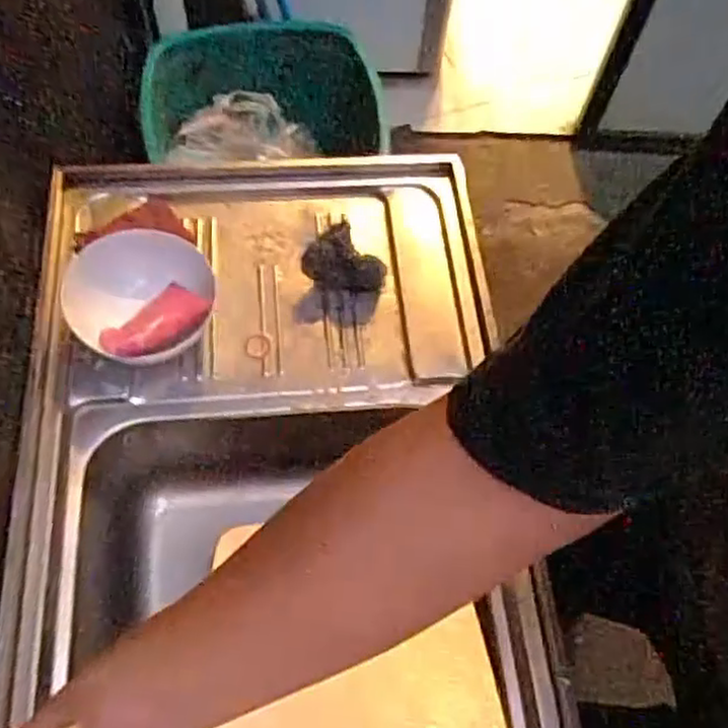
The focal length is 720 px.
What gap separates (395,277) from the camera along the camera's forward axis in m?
0.820

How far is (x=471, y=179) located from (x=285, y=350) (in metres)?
1.334

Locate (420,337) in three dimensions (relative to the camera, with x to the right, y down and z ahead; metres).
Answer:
(0.062, -0.029, 0.787)

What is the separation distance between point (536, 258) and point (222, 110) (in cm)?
90.9

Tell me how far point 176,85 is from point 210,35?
117 mm

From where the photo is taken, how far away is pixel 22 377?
741 millimetres

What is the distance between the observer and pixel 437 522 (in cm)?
32.5

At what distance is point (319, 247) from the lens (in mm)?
767

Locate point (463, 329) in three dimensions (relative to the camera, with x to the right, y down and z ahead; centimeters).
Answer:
(10.9, -3.8, 78.4)

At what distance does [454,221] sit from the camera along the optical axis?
2.786 ft

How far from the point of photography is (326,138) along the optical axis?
1500mm

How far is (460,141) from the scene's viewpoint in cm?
194.0

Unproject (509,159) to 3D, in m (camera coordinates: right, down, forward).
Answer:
(0.400, -0.562, 1.980)

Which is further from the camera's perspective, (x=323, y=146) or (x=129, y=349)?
(x=323, y=146)

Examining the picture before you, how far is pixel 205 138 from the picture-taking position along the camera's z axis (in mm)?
1279

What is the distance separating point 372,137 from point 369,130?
0.072 ft

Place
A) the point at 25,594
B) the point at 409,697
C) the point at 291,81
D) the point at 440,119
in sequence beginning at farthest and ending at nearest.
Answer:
the point at 440,119 → the point at 291,81 → the point at 25,594 → the point at 409,697

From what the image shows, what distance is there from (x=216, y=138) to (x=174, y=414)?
0.719m

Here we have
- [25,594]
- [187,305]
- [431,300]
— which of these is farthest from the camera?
[431,300]

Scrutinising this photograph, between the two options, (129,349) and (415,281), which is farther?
(415,281)

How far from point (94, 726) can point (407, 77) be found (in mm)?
1889

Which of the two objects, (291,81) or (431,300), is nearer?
(431,300)

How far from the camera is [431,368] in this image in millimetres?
772
